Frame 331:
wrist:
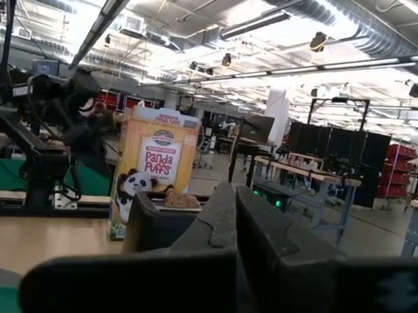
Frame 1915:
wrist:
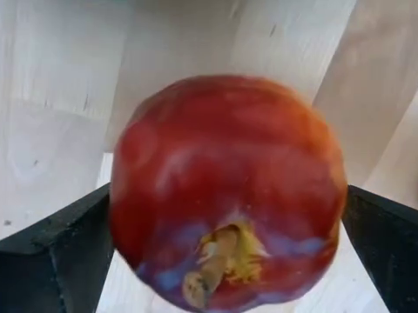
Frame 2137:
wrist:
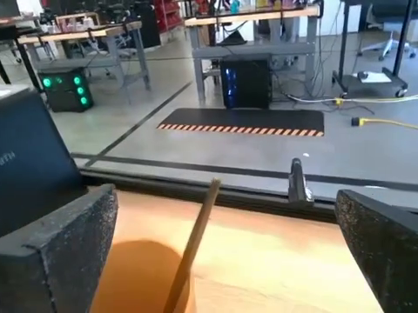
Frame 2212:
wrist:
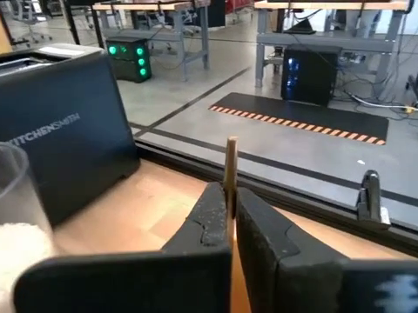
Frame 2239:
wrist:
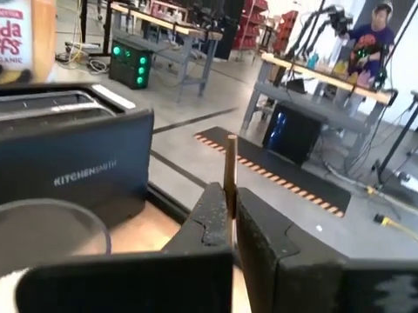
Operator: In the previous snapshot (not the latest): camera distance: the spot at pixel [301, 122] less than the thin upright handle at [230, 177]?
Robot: No
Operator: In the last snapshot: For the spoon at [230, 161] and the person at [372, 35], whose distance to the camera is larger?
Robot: It's the person.
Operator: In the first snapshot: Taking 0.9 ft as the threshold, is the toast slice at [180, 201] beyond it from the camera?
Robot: Yes
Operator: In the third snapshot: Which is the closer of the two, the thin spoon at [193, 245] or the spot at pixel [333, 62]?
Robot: Looks like the thin spoon at [193, 245].
